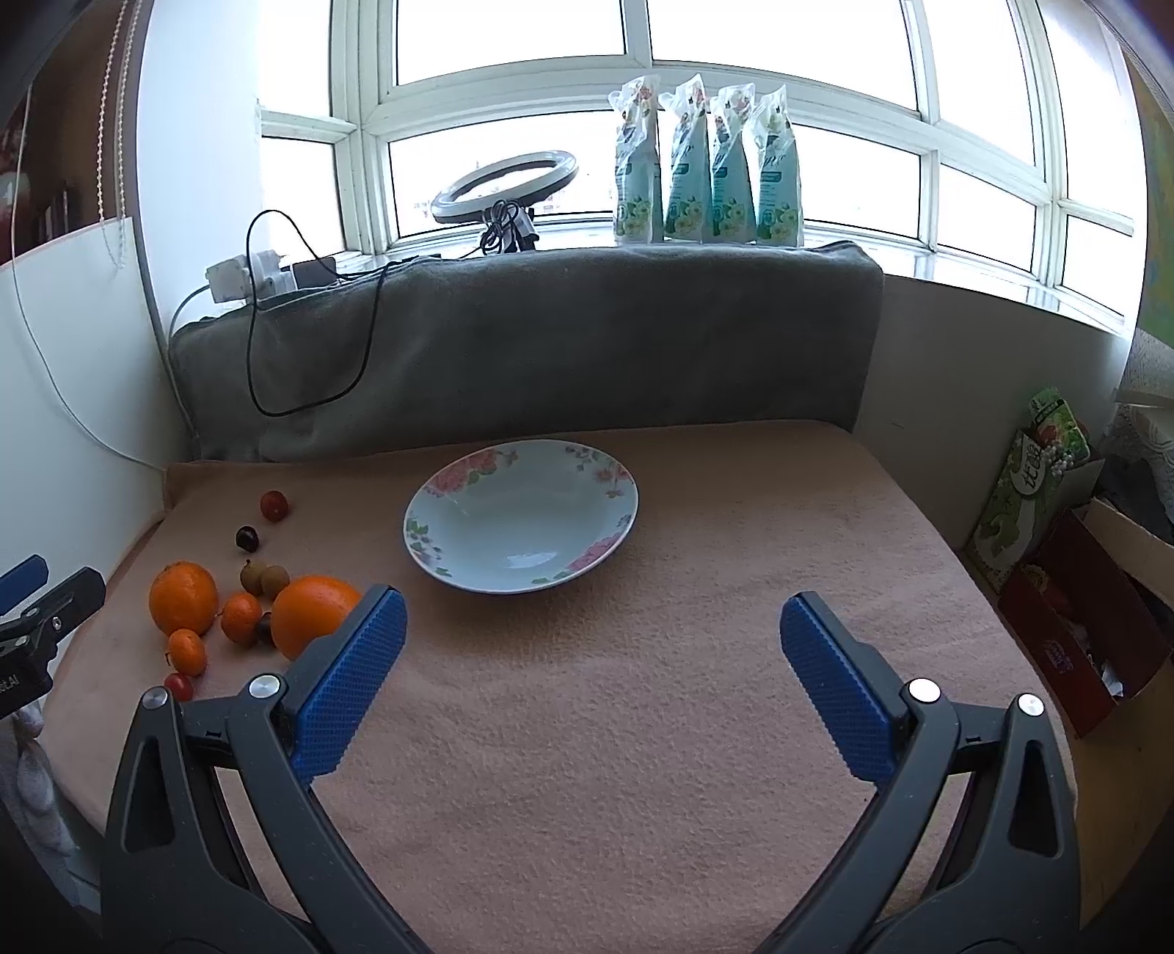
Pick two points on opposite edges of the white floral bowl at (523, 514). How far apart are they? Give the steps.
Real size ≈ 17.7 cm
Edges: (404, 540), (637, 493)
Size in pixels = √((637 - 404)² + (540 - 493)²) = 238 px
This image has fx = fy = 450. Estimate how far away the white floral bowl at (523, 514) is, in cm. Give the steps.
Depth = focal length · real size / size in pixels = 450 · 17.7 / 238 = 33.5 cm
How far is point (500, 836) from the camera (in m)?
0.157
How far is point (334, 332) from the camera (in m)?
0.373
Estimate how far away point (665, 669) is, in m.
0.238
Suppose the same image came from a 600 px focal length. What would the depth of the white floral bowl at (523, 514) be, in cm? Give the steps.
Depth = focal length · real size / size in pixels = 600 · 17.7 / 238 = 44.6 cm
